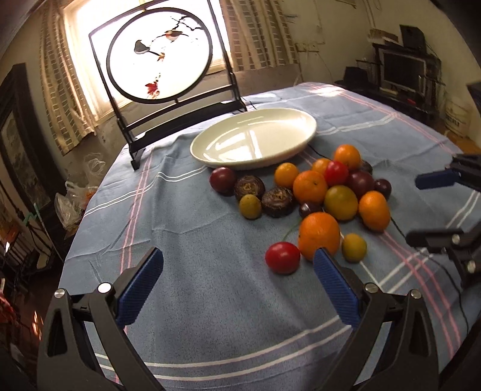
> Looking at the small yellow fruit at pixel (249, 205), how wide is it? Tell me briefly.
I'd estimate 2.6 cm.
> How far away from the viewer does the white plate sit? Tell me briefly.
It's roughly 36.6 cm from the lens.
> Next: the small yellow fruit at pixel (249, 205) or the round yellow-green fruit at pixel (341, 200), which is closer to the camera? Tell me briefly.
The round yellow-green fruit is the nearer one.
